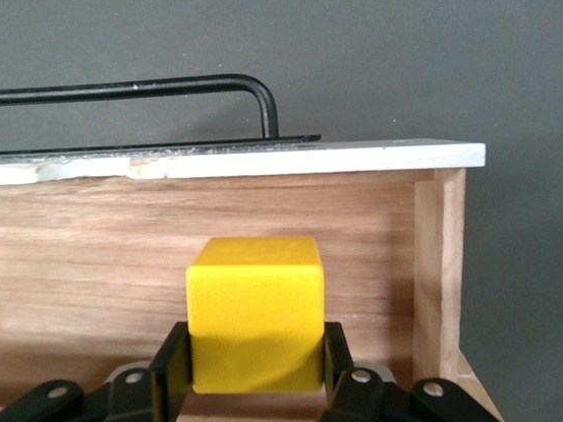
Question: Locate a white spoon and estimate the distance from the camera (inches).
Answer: I can't spot any white spoon.

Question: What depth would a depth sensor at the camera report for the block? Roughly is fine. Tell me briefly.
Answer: Close to 5 inches.

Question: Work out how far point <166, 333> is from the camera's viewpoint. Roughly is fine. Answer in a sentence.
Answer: The camera is 10 inches from point <166, 333>.

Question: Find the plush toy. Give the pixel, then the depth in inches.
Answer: I can't answer that: there isn't a plush toy in the photo.

